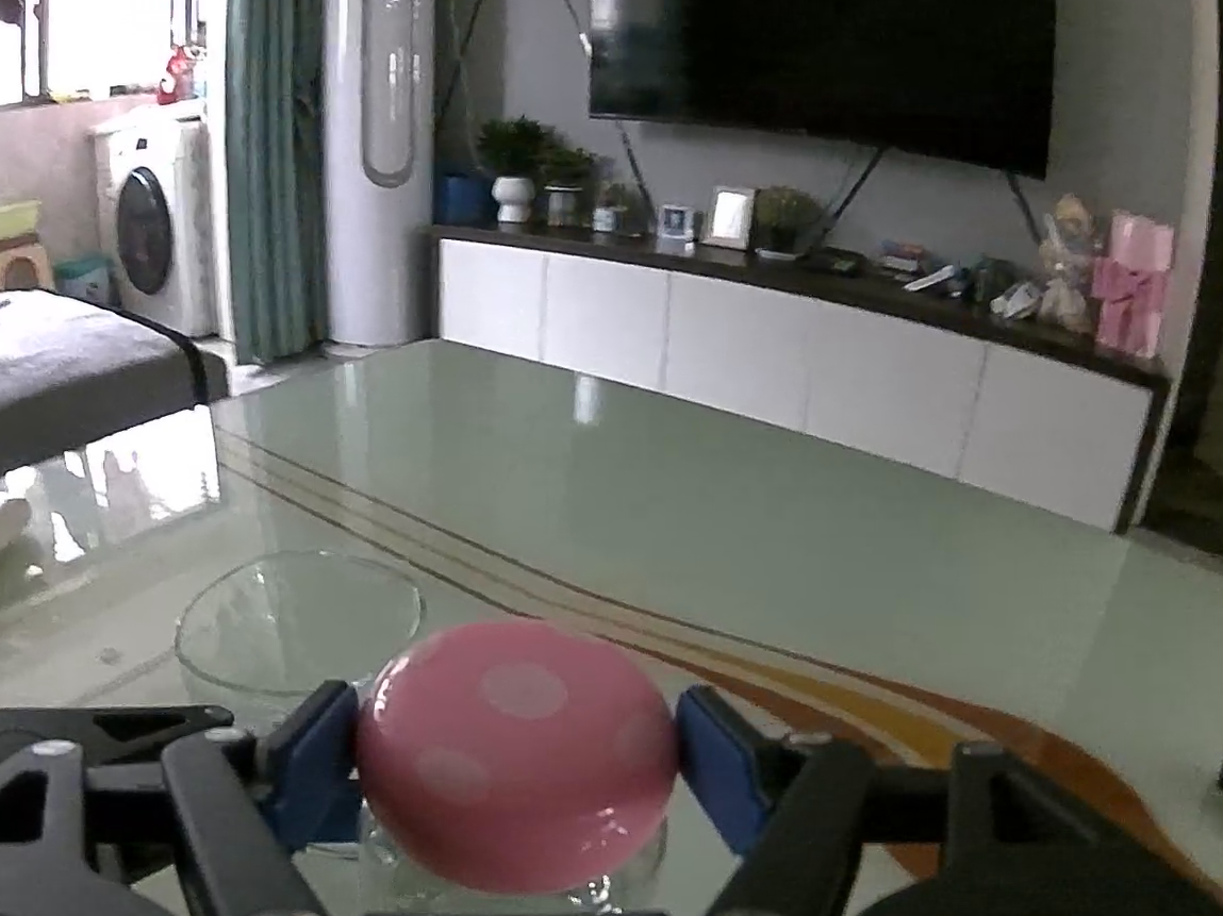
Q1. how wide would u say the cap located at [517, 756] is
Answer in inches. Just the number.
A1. 2.1

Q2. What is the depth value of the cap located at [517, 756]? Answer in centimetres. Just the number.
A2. 11.9

